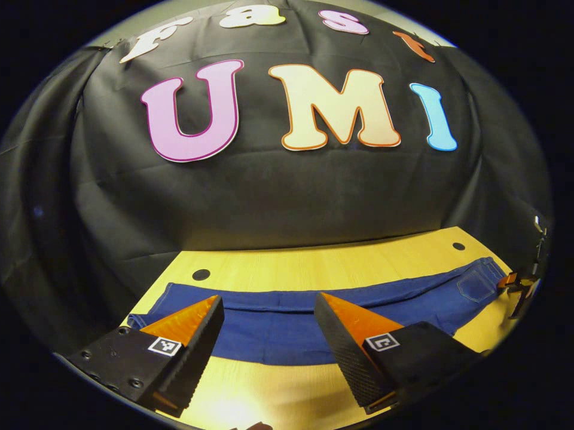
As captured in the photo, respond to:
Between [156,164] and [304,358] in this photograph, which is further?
[156,164]

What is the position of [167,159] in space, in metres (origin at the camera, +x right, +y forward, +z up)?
(-0.314, 0.419, 0.171)

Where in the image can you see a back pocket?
[475,283]

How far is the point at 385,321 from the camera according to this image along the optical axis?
92mm

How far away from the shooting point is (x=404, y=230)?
56.9 centimetres

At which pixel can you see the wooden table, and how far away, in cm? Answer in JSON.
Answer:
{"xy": [316, 263], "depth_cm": 50.8}

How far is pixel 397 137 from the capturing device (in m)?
0.44

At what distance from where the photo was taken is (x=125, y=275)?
0.58 metres

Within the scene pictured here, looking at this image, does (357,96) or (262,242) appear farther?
(262,242)

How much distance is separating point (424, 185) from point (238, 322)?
2.191ft

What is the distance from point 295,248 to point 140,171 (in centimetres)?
54.8

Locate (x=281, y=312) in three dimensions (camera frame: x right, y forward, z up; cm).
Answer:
(-0.6, 32.8, -21.4)

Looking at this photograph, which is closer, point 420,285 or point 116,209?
point 420,285

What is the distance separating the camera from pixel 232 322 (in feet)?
0.98

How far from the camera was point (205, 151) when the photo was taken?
0.41m

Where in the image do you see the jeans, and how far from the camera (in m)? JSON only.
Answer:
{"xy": [253, 326], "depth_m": 0.290}

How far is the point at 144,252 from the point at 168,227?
0.19m

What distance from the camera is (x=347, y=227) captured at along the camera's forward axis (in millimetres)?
550

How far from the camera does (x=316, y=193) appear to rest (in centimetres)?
49.3

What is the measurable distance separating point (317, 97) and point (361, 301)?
0.53m
